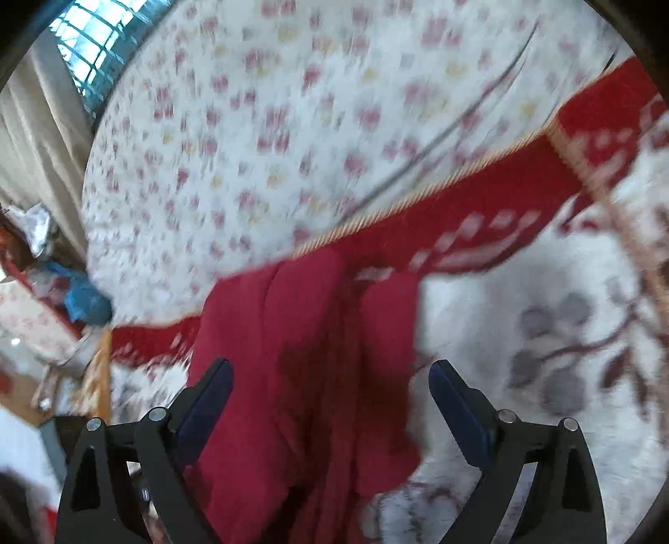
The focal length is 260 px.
Check whether the point at (x=420, y=180) lies at a greater depth than the point at (x=180, y=248).
A. Yes B. No
-> B.
I'm trying to tell which is farther from the camera, the point at (x=525, y=137) or the point at (x=155, y=244).
A. the point at (x=155, y=244) B. the point at (x=525, y=137)
-> A.
Along the viewing direction, how far away is the point at (x=358, y=185)?
A. 21 inches B. 6 inches C. 11 inches D. 3 inches
-> C.
How far from the point at (x=525, y=137) is the point at (x=424, y=140)?
A. 2 inches B. 10 inches C. 21 inches D. 5 inches
-> D.
Looking at this photo, what's the depth of the point at (x=424, y=140)?
A. 9 inches B. 13 inches
-> A.
From the camera, how far is the point at (x=355, y=120)?
A. 5 inches B. 14 inches C. 7 inches D. 10 inches
-> D.
